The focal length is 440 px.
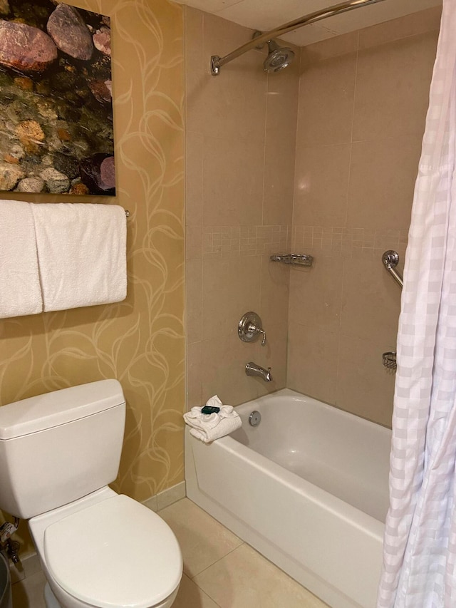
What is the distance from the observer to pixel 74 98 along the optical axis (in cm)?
156

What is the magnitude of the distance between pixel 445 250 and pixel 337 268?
1.33 m

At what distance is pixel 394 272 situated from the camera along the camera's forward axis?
199 centimetres

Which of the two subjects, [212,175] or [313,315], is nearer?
[212,175]

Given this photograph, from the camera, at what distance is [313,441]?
246 cm

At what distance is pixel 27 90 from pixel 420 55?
1.55m

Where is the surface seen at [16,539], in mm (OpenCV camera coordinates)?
(-802, 895, 1688)

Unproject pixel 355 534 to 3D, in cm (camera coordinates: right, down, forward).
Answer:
(43, 77, 148)

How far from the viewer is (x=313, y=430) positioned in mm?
2461

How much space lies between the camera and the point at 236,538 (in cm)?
200

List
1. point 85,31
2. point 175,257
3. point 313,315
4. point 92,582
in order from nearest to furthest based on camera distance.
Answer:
1. point 92,582
2. point 85,31
3. point 175,257
4. point 313,315

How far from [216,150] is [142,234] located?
0.54m

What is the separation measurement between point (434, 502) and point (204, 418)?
117 centimetres

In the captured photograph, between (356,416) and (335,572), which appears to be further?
(356,416)

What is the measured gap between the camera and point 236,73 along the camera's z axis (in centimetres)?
202

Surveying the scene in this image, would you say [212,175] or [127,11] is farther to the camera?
[212,175]

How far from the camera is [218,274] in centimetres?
215

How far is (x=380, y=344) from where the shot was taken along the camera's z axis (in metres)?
2.17

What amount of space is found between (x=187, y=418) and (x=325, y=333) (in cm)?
87

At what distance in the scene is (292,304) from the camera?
2.55m

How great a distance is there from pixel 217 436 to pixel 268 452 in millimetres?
543

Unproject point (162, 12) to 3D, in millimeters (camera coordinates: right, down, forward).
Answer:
(-256, -1143, 1743)

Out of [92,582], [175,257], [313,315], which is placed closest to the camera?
[92,582]
